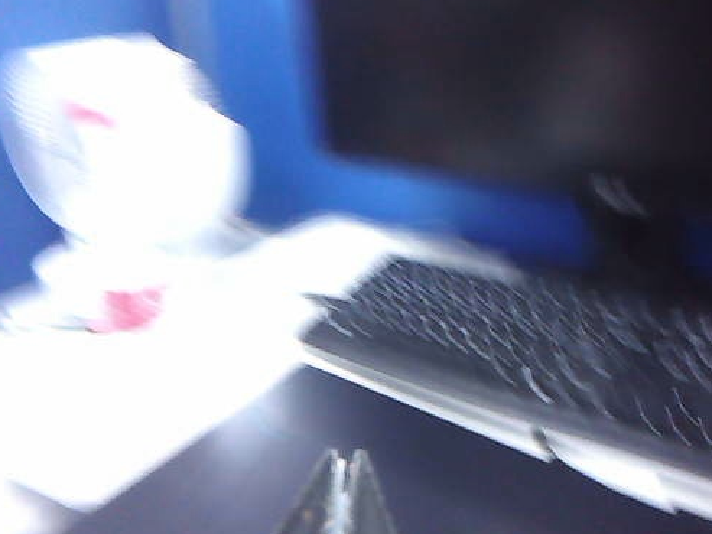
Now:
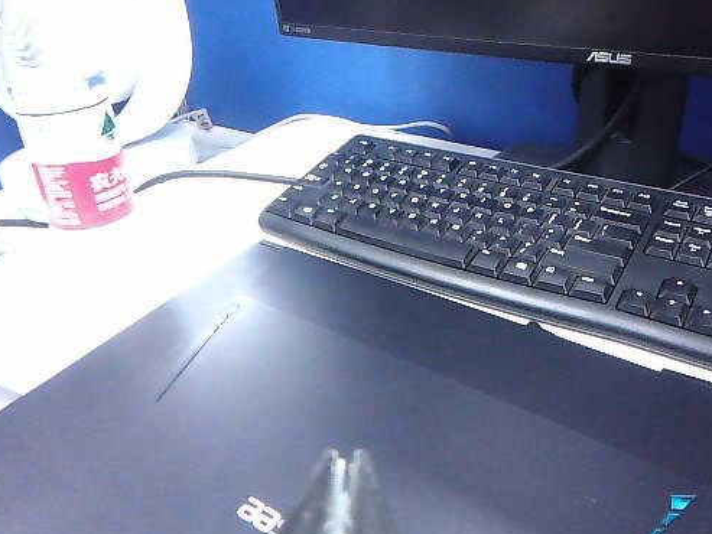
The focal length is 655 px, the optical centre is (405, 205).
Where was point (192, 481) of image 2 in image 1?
out of view
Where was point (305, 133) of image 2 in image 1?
[332, 240]
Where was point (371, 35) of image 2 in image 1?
[399, 164]
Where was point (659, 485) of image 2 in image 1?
out of view
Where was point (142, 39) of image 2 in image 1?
[188, 158]
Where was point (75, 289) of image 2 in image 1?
[121, 401]
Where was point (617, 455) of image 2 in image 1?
out of view
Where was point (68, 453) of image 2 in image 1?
out of view
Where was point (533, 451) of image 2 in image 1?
out of view
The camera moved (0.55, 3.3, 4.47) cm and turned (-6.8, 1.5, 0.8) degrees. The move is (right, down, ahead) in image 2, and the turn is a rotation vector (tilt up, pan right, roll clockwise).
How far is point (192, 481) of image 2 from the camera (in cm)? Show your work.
In image 1: out of view, so can't triangulate
Estimated depth ≈ 29.1 cm
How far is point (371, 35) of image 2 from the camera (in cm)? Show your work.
In image 1: (399, 164)
Lens distortion: small
With the camera's turn undone = (399, 164) rotated by (6.8, -1.5, -0.8) degrees = (380, 85)
Parallax in y = 85 − 35 = 50 px
Pixels from centre = 85 − 205 = -120 px
Depth = (focal length × move down − pixels from centre × move ahead) / parallax = (655 × 3.3 − (-120) × 4.47) / 50 = (2161.5 − (-536.4)) / 50 = 2697.9 / 50 = 54.0 cm
